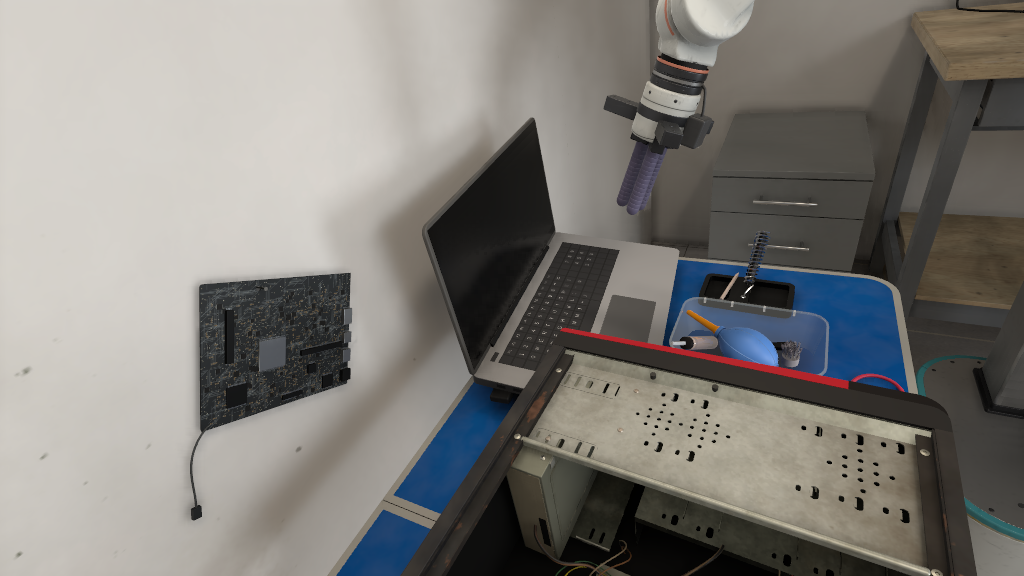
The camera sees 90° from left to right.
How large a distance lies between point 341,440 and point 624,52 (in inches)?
59.86

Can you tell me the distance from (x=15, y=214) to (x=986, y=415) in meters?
1.628

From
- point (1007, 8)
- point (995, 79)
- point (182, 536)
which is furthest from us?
point (1007, 8)

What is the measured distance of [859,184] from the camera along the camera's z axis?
1421mm

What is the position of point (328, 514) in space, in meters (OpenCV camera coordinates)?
(-0.267, 0.330, 0.741)

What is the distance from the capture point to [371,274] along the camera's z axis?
75.6 cm

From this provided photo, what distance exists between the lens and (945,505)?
37.5 centimetres

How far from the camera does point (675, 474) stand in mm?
445

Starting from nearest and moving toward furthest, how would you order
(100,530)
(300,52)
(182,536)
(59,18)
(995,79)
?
(59,18), (100,530), (182,536), (300,52), (995,79)

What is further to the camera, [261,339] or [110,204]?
[261,339]

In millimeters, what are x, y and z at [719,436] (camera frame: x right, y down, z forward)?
(191, 137, 469)

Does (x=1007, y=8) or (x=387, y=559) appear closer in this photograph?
(x=387, y=559)

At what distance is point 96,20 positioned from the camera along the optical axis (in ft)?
1.394

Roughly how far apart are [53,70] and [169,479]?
0.392 m

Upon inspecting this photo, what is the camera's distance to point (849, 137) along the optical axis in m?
1.610

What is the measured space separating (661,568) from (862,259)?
79.66 inches

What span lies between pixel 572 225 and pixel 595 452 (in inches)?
41.55

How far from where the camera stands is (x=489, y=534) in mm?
519

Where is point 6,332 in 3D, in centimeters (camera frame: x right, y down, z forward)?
(-39.7, 3.5, 39.9)

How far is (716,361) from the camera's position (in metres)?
0.531

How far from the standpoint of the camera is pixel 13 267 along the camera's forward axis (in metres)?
0.398

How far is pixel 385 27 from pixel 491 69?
0.300 metres

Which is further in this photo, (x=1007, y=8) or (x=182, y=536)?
(x=1007, y=8)
